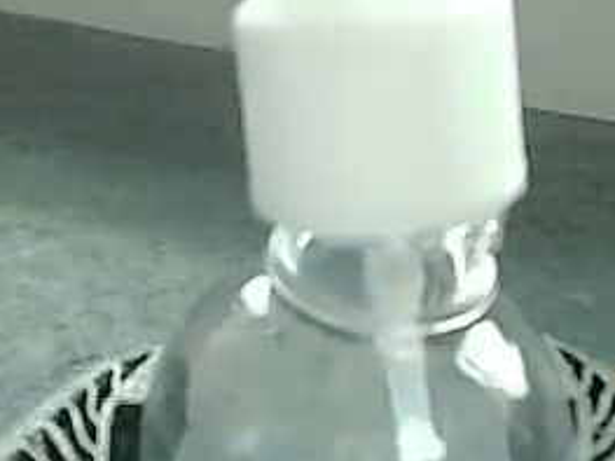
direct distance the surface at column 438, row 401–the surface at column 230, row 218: 295 mm.
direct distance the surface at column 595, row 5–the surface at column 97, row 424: 383 mm.
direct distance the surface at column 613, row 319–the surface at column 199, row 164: 164 mm.
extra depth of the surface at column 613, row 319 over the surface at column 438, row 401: 267 mm.
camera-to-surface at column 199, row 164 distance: 409 mm.
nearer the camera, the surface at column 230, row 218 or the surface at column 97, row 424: The surface at column 97, row 424.
